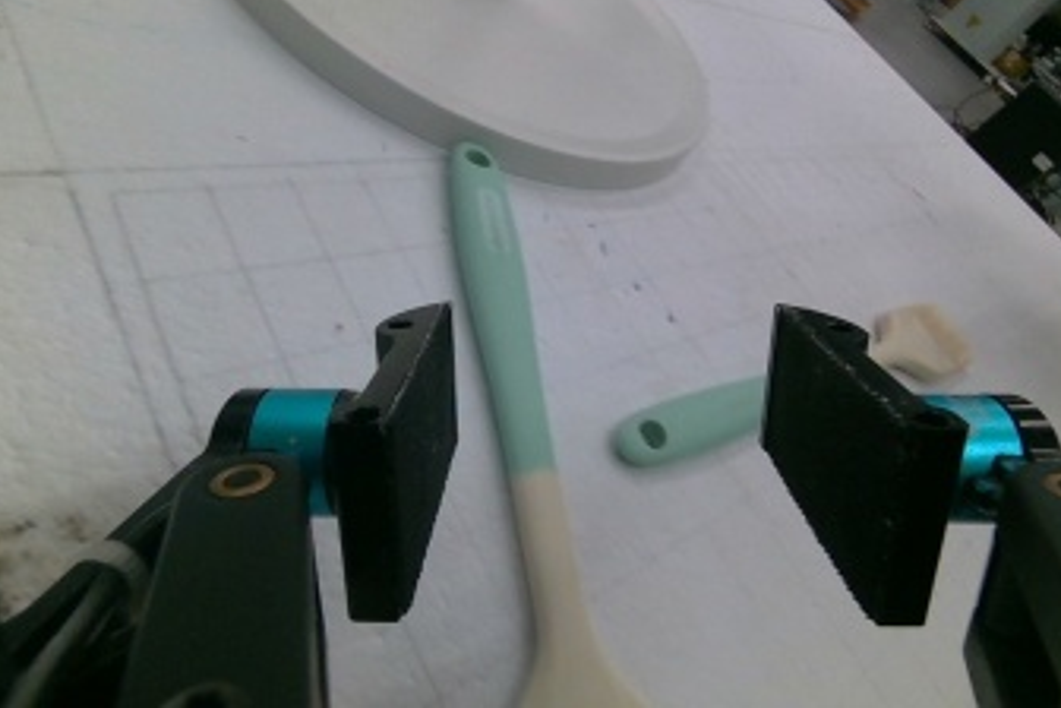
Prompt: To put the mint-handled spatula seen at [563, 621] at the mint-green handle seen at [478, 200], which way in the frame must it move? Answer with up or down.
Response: Up.

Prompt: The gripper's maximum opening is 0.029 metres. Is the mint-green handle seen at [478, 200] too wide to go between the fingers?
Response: Nope.

